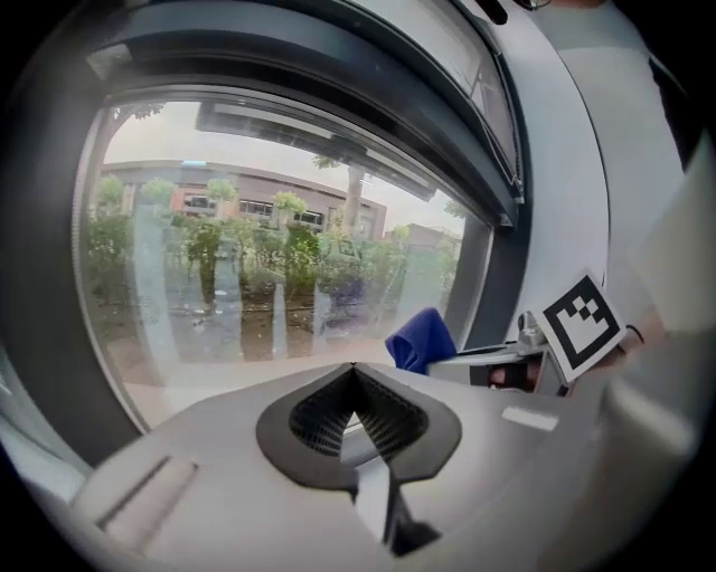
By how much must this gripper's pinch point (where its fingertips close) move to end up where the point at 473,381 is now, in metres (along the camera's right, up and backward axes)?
(0.102, -0.038, -0.016)

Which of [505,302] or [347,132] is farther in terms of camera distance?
[505,302]

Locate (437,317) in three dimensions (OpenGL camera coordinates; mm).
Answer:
(94, -39, -182)

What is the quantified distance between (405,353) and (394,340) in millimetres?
20

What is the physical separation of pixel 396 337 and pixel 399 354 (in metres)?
0.02

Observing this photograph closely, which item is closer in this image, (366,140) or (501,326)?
(366,140)

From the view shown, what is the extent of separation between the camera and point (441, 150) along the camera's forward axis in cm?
19.2

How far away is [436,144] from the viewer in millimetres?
182

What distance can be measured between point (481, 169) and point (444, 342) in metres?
0.29

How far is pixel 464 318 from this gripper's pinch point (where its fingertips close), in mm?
576

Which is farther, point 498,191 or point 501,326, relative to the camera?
point 501,326

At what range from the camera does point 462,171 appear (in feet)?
0.75

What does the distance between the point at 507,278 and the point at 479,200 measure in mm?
281

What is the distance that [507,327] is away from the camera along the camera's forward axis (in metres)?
0.43

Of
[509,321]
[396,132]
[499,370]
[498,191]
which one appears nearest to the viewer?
[499,370]

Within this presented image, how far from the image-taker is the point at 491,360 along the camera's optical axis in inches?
4.66

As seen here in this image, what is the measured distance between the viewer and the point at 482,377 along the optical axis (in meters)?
0.12

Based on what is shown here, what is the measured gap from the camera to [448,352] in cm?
17.2

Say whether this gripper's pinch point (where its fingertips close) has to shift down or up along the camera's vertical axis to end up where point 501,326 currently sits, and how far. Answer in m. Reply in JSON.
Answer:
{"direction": "down", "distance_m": 0.086}

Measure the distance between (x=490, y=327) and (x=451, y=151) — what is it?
539mm

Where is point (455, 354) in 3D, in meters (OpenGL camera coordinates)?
(0.118, -0.084, -0.175)

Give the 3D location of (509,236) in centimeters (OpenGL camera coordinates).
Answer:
(48.3, 15.2, -41.3)

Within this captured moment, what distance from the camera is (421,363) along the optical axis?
16.8 cm

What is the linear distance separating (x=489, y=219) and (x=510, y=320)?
0.32m

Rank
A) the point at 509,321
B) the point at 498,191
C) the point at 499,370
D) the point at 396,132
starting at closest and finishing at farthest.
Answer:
the point at 499,370
the point at 396,132
the point at 498,191
the point at 509,321

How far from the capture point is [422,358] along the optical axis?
166 millimetres
